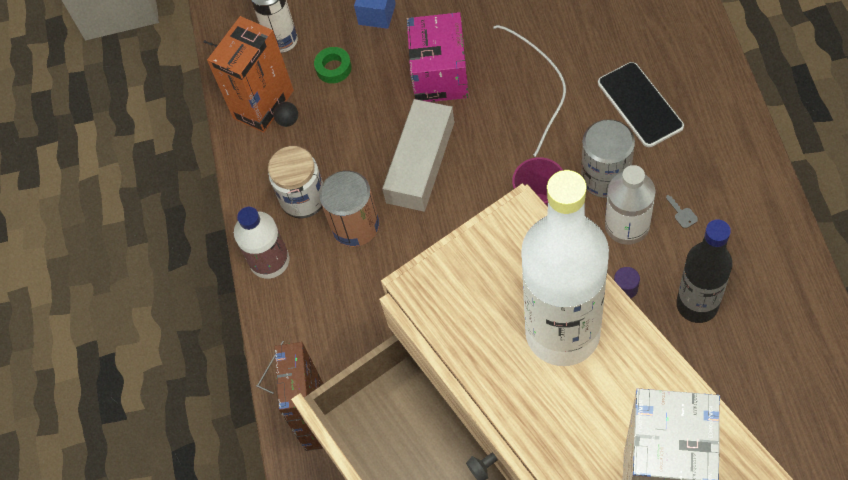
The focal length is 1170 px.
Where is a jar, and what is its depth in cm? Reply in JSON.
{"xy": [296, 181], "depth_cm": 170.5}
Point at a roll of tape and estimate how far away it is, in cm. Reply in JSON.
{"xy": [331, 56], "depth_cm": 191.5}
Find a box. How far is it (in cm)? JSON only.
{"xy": [437, 57], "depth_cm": 180.4}
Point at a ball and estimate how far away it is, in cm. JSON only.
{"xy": [285, 114], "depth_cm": 184.3}
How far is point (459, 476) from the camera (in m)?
1.31
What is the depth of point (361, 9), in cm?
191.1
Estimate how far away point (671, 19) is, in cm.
189.7
